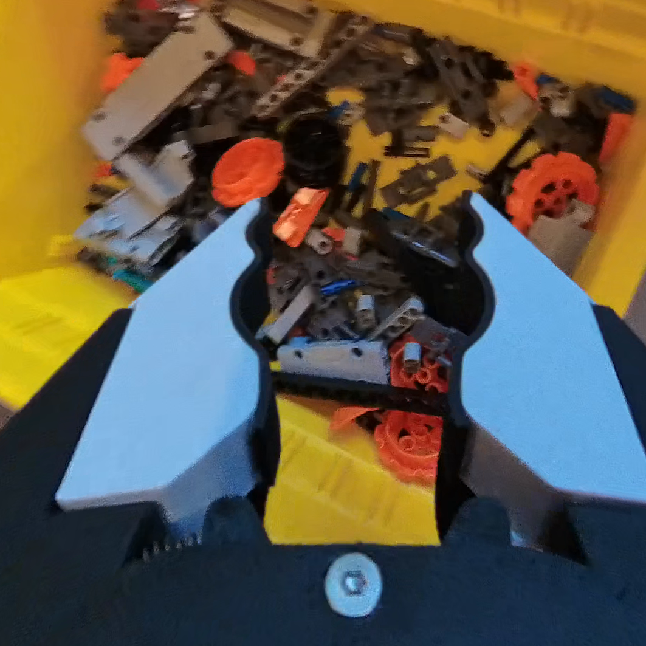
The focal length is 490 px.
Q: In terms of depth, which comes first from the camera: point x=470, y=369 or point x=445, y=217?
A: Point x=470, y=369.
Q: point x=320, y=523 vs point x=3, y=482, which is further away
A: Point x=320, y=523.
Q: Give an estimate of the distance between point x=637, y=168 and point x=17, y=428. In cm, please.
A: 19.2 centimeters.
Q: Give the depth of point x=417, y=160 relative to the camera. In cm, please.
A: 22.5 centimeters.
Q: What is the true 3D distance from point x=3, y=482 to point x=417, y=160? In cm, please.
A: 20.3 centimeters.
